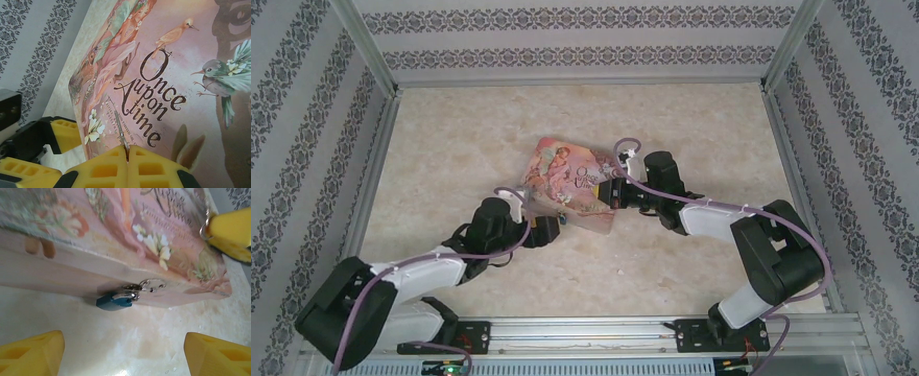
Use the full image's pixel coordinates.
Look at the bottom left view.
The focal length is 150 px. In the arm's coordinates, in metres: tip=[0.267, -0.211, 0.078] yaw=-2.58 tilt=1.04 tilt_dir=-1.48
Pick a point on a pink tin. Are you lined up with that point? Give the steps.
Pink tin: pixel (117, 235)
Going straight down, the gripper lands at: (80, 343)
Offset right in the picture ~ -0.022 m (measured parallel to the ground, though from here the point appears right of the landing spot)
Offset up in the picture ~ 0.055 m
Picture right, in the arm's axes = (cos(yaw), sin(yaw)) = (cos(-2.58), sin(-2.58)) = (-0.846, -0.533)
Picture up, in the arm's axes = (-sin(yaw), cos(yaw)) = (0.533, -0.846)
Move = offset right * picture right + offset up * picture up = -0.022 * (-0.846, -0.533) + 0.055 * (0.533, -0.846) = (0.048, -0.035) m
New position = tip + move = (0.267, -0.211) + (0.048, -0.035) = (0.315, -0.246) m
Length of the move = sqrt(0.048**2 + (-0.035)**2) = 0.059 m
Lined up (within 0.02 m)? 0.059 >= 0.02, so no
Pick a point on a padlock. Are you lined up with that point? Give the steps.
Padlock: pixel (115, 301)
Going straight down, the gripper lands at: (80, 343)
Offset right in the picture ~ 0.012 m
Offset up in the picture ~ 0.035 m
Picture right, in the arm's axes = (cos(yaw), sin(yaw)) = (cos(-2.58), sin(-2.58)) = (-0.846, -0.533)
Picture up, in the arm's axes = (-sin(yaw), cos(yaw)) = (0.533, -0.846)
Move = offset right * picture right + offset up * picture up = 0.012 * (-0.846, -0.533) + 0.035 * (0.533, -0.846) = (0.009, -0.036) m
New position = tip + move = (0.267, -0.211) + (0.009, -0.036) = (0.276, -0.247) m
Length of the move = sqrt(0.009**2 + (-0.036)**2) = 0.037 m
Lined up (within 0.02 m)? 0.037 >= 0.02, so no
